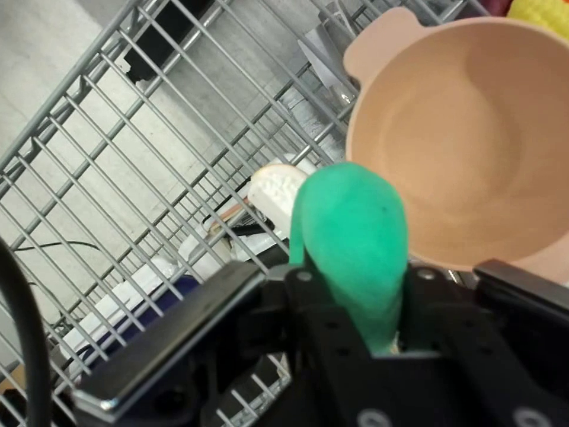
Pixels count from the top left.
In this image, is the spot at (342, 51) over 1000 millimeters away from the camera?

no

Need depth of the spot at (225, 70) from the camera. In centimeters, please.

about 98 centimeters

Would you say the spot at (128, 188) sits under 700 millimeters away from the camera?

no

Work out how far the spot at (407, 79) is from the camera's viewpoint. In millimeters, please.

about 227 millimeters

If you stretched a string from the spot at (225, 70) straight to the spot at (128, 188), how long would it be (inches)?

about 15 inches

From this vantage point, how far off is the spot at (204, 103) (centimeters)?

about 100 centimeters

